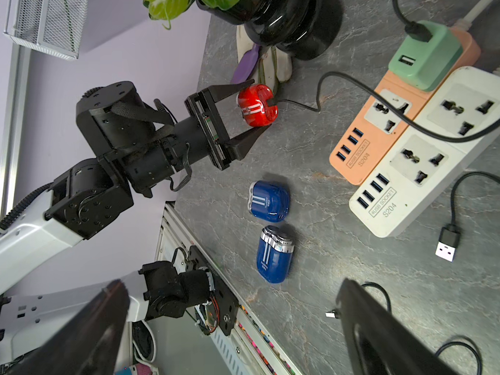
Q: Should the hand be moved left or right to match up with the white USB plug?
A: Right
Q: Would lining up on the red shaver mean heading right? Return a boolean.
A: True
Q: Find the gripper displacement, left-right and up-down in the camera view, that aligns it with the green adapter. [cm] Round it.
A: Right: 15 centimeters, up: 7 centimeters
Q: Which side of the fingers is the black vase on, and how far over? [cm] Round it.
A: Right: 7 centimeters
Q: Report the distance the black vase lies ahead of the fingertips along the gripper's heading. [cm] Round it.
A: 27 centimeters
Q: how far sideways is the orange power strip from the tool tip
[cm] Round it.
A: Right: 15 centimeters
